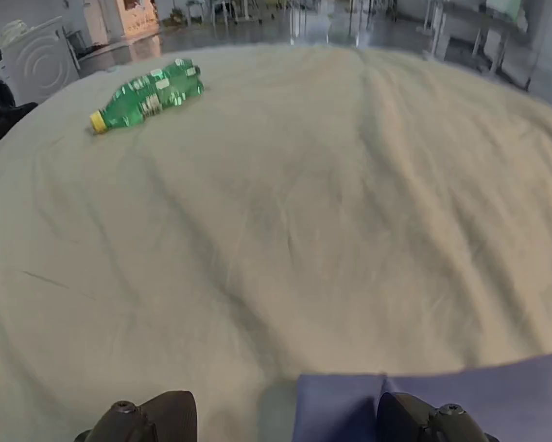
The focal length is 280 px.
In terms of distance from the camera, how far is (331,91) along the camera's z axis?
1.097 ft

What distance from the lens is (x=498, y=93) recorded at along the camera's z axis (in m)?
0.410

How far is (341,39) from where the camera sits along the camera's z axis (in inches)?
117.73

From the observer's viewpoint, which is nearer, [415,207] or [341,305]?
[341,305]

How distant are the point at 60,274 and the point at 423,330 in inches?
9.28

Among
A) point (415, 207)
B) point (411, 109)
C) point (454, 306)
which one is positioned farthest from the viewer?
point (411, 109)

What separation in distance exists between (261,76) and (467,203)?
0.335 meters

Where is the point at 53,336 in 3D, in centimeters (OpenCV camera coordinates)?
(-14.2, 6.4, 12.7)

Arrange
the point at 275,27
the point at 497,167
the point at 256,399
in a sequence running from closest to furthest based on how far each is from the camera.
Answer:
the point at 256,399, the point at 497,167, the point at 275,27

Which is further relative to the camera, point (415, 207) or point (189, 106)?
point (189, 106)

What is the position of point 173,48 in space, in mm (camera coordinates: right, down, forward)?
(-1408, -2461, 3288)

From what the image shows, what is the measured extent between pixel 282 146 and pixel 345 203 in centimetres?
8.8

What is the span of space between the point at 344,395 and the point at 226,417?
54 mm

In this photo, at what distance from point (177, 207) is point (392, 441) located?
0.618ft

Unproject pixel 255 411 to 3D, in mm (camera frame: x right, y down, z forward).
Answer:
(-10, 81, 99)

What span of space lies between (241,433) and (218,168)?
186mm

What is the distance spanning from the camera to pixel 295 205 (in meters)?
0.185

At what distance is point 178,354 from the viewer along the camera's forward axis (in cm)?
11.9

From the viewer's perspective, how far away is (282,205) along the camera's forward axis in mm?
186

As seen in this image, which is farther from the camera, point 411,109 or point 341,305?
point 411,109

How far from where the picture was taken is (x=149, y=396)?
0.342 ft

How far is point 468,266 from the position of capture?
0.144 m

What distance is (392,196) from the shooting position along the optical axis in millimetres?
188
